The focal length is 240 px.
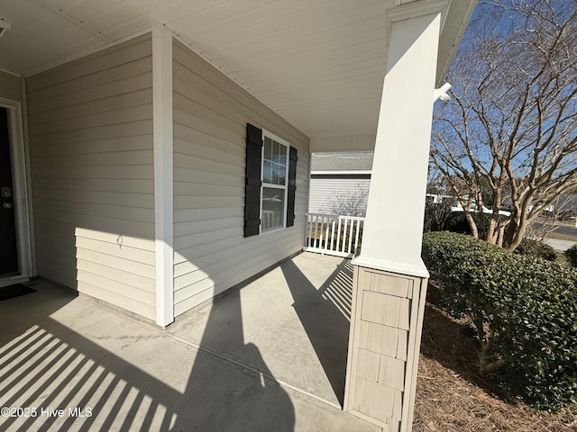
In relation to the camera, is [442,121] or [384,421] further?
[442,121]

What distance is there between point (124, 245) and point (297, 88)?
2657mm

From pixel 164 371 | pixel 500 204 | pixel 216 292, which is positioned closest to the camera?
pixel 164 371

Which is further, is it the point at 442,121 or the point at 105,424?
the point at 442,121

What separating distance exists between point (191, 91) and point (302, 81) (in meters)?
1.30

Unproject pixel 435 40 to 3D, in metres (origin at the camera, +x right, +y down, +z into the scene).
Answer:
(0.79, -0.95, 1.29)

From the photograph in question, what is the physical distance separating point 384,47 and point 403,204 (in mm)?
1646

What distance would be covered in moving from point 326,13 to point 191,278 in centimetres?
259

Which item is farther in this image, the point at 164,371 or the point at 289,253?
the point at 289,253

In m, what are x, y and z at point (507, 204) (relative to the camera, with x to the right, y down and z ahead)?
(5.37, -0.28, 5.89)

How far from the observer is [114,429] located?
51.3 inches

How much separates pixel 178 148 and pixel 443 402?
279 cm

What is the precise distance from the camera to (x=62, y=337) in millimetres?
2047

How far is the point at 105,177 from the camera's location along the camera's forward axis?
7.80 feet

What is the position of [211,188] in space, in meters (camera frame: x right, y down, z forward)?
(-0.84, -0.30, 2.62)

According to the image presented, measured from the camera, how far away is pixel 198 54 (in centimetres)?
232

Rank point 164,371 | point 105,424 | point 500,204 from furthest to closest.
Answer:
point 500,204 → point 164,371 → point 105,424

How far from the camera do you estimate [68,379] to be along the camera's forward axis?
1.62 m

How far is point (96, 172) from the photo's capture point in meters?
2.45

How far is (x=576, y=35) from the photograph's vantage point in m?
2.67

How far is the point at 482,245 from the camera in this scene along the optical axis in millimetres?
2650

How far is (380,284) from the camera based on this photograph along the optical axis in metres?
1.36

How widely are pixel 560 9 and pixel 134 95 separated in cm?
458
